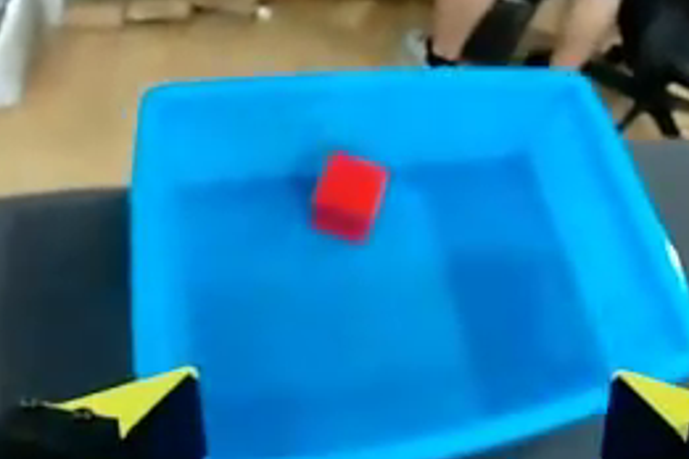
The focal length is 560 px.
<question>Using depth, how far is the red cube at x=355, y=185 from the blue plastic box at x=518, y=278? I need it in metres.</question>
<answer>0.103 m.</answer>
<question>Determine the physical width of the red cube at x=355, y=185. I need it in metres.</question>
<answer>0.031 m.</answer>
